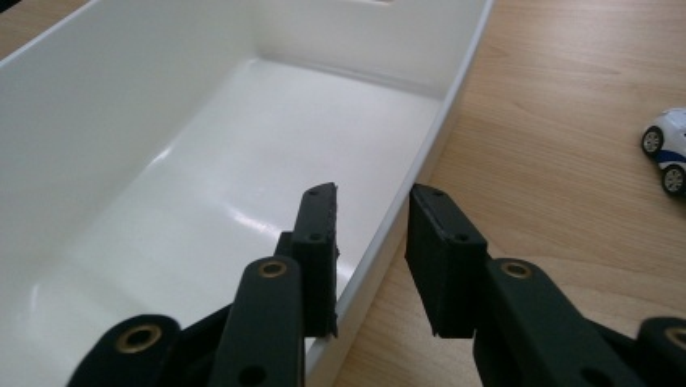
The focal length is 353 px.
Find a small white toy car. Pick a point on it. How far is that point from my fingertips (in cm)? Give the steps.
Where the fingertips would meet: pixel (370, 213), depth ≈ 11.2 cm
Small white toy car: pixel (667, 149), depth ≈ 18.4 cm
Forward = object depth - fingertip depth = 18.4 - 11.2 = 7.2 cm
Right of the fingertips ≈ 16.3 cm
Down from the fingertips ≈ -3.0 cm
Distance = √(forward² + right² + down²) = √(7.2² + 16.3² + (-3.0)²) = 18.1 cm
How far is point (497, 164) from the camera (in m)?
0.211
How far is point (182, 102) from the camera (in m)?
0.258
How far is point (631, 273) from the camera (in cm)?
16.6
